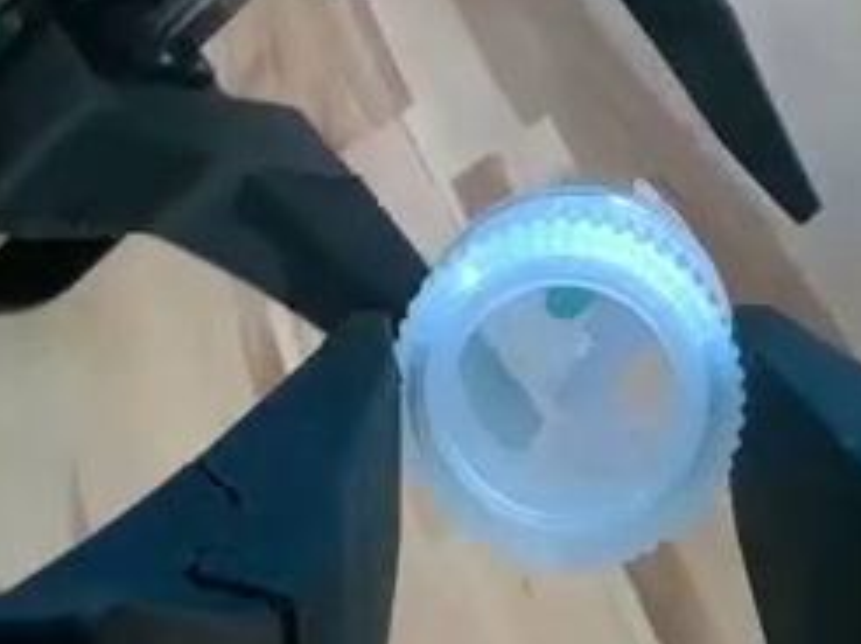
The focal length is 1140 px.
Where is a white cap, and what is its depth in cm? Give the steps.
Position in the image: (568, 351)
Edges: (570, 187), (570, 565)
Apparent size = 565 − 187 = 378 px
True size ≈ 3.5 cm
Distance = focal length × true size / apparent size = 1140 × 3.5 / 378 = 10.6 cm
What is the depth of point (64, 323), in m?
0.488
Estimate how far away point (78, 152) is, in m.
0.154
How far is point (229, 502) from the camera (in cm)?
6.8
